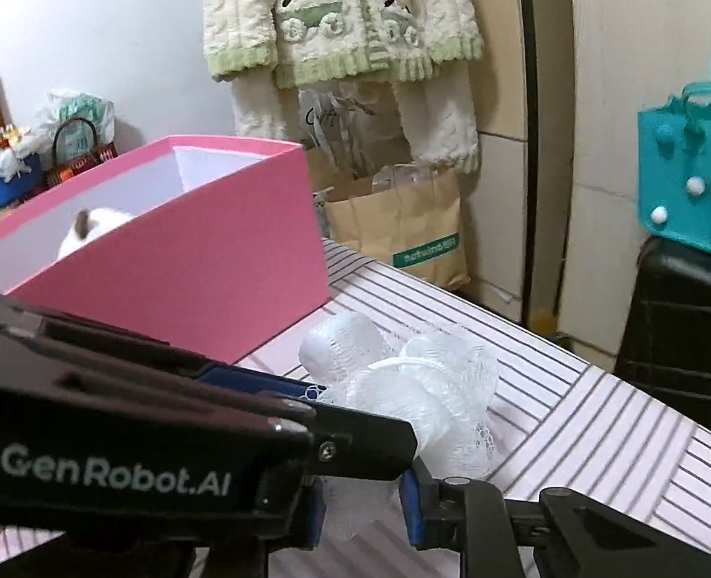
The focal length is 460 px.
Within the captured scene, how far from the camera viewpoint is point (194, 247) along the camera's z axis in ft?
0.707

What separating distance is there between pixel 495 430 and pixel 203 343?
0.156 m

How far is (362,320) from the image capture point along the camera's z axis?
148mm

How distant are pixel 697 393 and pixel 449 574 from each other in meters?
0.685

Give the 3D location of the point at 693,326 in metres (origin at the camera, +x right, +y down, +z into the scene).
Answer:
(0.510, 0.035, 0.564)

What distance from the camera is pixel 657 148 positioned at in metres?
0.547

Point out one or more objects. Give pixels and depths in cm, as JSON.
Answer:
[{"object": "pouf", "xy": [416, 387], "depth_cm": 13.1}, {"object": "pink box", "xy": [182, 251], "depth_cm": 21.1}, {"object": "brown paper bag", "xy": [398, 226], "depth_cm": 104.1}, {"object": "white plush toy", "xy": [88, 228], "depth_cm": 25.3}, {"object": "hanging fleece garment", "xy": [343, 2], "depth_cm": 75.7}]

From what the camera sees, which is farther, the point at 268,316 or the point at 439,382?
the point at 268,316

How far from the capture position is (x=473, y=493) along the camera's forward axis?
0.090 meters

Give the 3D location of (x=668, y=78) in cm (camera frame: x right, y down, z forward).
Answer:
(53.1, -39.2, 61.0)

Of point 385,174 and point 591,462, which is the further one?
point 385,174

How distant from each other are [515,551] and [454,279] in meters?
1.120

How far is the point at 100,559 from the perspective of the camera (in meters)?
0.055

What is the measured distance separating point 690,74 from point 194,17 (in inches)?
50.78

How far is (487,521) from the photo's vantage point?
75 mm

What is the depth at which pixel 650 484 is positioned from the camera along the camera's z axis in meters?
0.167

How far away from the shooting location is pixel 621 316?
0.898 meters

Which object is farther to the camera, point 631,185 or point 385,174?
point 385,174
